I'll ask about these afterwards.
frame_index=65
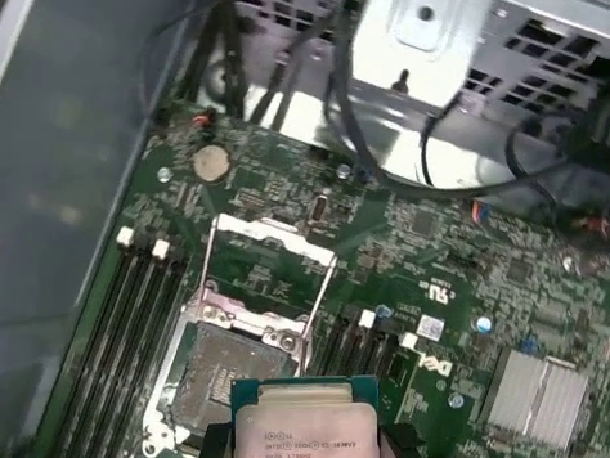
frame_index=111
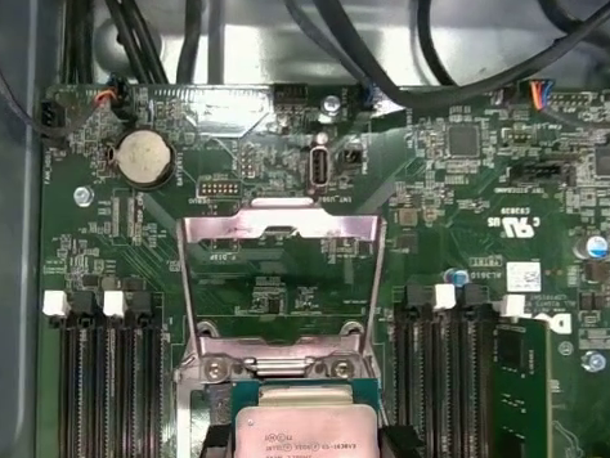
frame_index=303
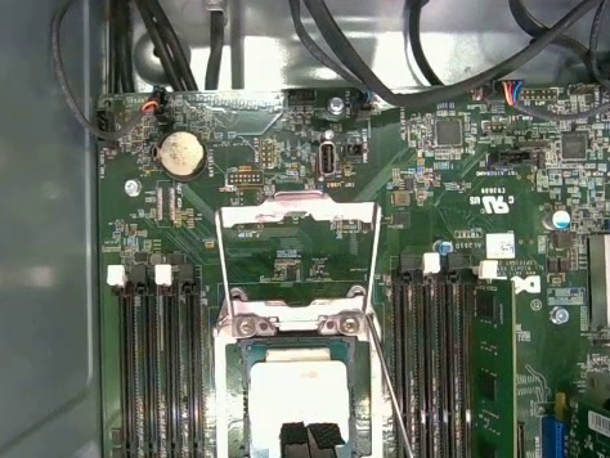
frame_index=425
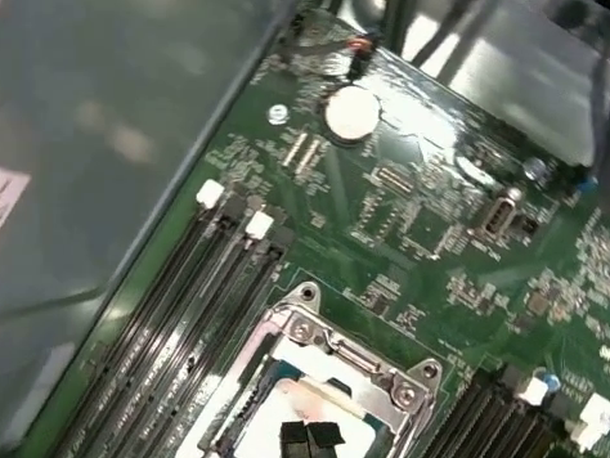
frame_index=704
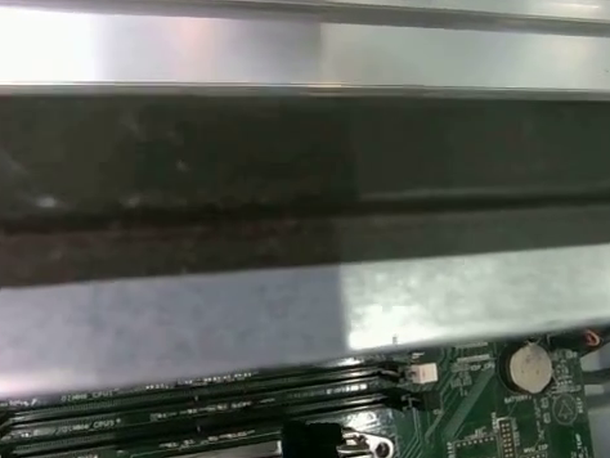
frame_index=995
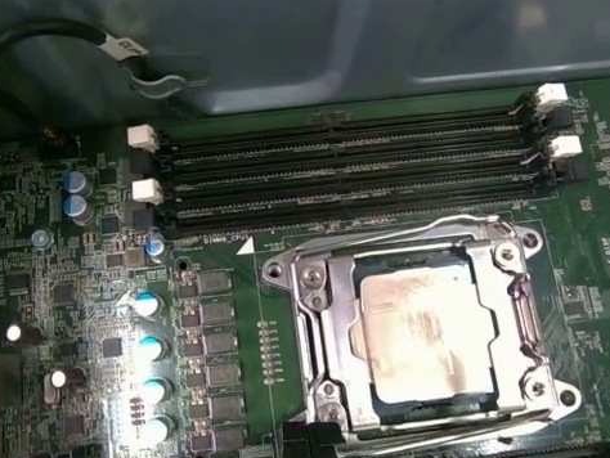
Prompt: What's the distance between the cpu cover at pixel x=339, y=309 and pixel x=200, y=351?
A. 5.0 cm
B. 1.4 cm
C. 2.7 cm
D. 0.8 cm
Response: A

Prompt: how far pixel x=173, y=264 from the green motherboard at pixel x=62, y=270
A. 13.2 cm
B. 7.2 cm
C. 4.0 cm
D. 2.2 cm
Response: C

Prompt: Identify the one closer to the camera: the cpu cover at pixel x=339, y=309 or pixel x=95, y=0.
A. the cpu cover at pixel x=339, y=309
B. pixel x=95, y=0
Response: B

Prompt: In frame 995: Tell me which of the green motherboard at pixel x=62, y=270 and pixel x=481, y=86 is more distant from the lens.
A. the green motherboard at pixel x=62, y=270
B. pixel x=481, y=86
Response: B

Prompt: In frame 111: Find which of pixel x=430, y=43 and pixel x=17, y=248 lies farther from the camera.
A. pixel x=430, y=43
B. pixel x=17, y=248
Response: A

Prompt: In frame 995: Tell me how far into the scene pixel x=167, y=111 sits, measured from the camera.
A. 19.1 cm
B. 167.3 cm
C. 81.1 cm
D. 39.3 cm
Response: A

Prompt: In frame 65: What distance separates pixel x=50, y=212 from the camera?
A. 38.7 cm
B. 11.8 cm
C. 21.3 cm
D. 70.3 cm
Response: C

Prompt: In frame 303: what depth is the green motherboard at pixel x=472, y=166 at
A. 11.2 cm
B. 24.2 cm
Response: B

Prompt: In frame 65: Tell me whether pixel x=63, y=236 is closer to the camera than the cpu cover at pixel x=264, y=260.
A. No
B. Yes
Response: B

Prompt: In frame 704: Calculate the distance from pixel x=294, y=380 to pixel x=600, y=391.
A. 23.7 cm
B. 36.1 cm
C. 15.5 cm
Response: C

